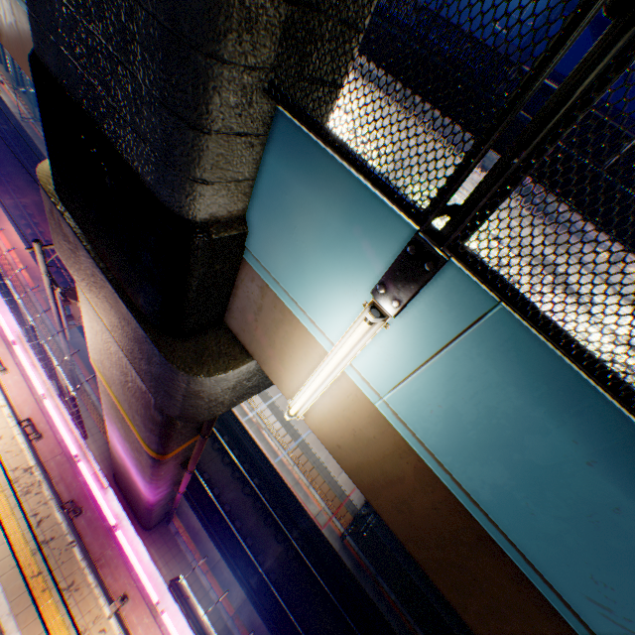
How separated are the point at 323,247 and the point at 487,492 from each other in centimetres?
219

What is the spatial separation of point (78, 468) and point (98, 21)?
11.8 m

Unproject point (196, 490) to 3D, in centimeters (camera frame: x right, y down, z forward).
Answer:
(-646, 928, 1702)

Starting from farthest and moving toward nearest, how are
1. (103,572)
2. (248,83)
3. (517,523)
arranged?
(103,572) → (517,523) → (248,83)

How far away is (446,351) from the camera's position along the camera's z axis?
2133 mm

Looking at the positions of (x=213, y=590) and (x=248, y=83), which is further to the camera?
(x=213, y=590)

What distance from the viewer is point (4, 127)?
91.2 feet

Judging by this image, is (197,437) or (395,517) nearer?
(395,517)

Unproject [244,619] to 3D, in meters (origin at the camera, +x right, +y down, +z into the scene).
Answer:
(-3.16, 13.11, 13.77)

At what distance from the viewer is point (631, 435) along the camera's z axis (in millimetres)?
1619

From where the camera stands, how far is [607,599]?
2.01m

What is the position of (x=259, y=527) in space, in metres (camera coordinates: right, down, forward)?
(-3.13, 11.32, 17.12)

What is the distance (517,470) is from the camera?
6.89ft

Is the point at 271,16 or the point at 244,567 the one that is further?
the point at 244,567

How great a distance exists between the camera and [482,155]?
1496 millimetres

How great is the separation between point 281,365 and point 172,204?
1.93 m

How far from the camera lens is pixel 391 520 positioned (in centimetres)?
325

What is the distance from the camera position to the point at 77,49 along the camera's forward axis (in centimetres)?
264

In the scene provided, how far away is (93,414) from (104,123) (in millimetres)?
17747

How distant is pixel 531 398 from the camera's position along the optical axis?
188 centimetres

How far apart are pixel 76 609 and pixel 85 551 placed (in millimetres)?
2500

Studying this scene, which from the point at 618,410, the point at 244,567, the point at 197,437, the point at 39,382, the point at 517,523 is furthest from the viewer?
the point at 244,567

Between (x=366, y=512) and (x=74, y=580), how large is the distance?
42.6 ft
